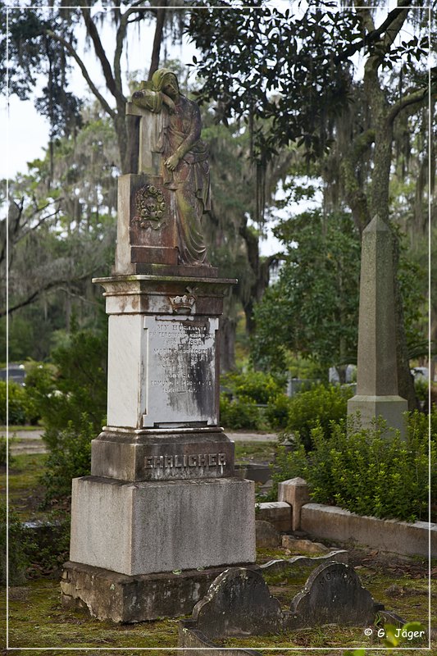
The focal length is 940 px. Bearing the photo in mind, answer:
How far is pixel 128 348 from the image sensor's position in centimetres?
741

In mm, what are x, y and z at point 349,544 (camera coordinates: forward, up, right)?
(9531, -2204, 1333)

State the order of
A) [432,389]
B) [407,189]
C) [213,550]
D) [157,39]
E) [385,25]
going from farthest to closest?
[407,189] > [432,389] > [157,39] > [385,25] > [213,550]

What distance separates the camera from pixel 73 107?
921 inches

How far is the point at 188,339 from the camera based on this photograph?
24.8 ft

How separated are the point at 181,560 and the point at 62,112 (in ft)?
59.0

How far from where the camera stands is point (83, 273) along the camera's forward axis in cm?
2730

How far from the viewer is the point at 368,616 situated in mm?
6609

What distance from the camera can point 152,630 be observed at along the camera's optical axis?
21.7 ft

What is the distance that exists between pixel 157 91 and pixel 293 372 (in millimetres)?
26842

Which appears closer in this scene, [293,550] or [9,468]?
[293,550]

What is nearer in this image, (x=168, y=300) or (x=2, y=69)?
(x=168, y=300)

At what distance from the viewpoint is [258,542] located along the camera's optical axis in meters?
9.71

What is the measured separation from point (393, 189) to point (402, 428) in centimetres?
4180

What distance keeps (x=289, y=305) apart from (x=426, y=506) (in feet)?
46.3

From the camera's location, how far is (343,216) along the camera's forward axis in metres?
24.2

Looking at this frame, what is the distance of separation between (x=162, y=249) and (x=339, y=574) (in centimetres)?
287

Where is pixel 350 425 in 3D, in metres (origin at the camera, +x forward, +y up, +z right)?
(10.92, -1.14, 1.54)

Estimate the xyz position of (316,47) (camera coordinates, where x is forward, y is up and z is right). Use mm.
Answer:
(14555, 4346, 1527)

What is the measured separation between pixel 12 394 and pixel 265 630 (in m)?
19.5

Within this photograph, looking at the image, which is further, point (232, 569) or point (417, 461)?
point (417, 461)

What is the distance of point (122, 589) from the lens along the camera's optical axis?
6.76 meters

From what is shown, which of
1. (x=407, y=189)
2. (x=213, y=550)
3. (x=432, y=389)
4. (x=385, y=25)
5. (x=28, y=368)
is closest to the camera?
(x=213, y=550)
